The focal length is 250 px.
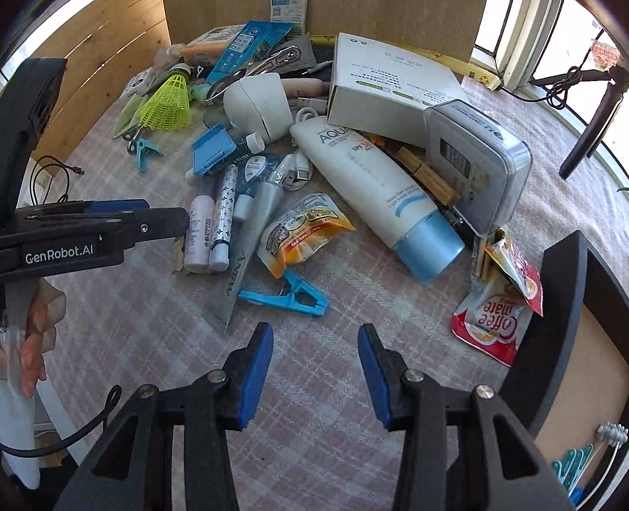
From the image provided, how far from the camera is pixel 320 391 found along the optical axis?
5.11 inches

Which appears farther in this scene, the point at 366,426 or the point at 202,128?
the point at 202,128

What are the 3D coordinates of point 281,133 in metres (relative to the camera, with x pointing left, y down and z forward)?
(0.025, -0.092, 0.169)

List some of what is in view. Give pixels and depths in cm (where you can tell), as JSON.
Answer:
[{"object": "Coffee mate sachet", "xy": [492, 318], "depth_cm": 12.6}, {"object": "white sunscreen tube", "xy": [371, 181], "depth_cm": 13.6}, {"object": "tin", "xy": [475, 165], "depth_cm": 10.5}, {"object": "snack sachet", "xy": [302, 234], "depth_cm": 13.2}, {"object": "white box", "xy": [391, 80], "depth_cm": 13.7}, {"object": "black tray", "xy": [564, 318]}]

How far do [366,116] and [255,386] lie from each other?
164mm

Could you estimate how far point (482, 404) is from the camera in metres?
0.055

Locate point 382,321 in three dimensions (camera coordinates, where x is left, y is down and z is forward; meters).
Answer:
(-0.040, 0.039, 0.140)

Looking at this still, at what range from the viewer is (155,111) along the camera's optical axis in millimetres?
194

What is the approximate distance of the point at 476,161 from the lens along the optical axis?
103 millimetres

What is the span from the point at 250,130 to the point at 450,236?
15.0 cm

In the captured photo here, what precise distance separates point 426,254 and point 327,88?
17.7 cm

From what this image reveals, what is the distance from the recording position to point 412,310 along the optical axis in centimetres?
13.9

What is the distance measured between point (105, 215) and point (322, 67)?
23.0cm

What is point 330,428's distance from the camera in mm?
121

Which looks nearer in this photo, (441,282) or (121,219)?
(121,219)

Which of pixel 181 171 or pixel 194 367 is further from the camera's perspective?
pixel 181 171

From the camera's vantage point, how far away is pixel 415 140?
0.156 metres

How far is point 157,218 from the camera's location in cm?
12.0
